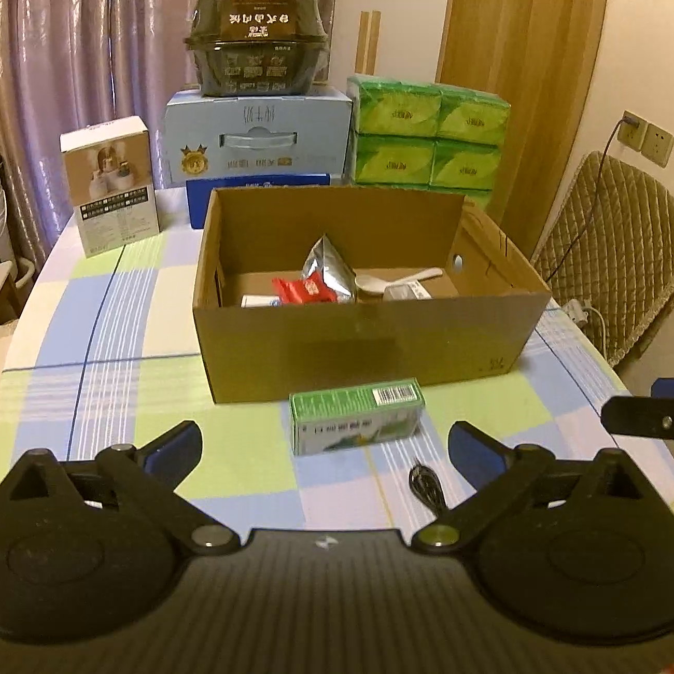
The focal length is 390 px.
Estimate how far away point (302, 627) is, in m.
0.040
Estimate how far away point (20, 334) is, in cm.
39.7
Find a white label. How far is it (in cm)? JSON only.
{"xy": [391, 394], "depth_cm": 32.7}
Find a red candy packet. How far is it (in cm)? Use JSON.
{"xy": [304, 291], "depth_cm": 39.3}
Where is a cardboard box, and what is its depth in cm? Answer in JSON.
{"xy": [106, 157], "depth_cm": 44.4}
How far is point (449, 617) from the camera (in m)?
0.041
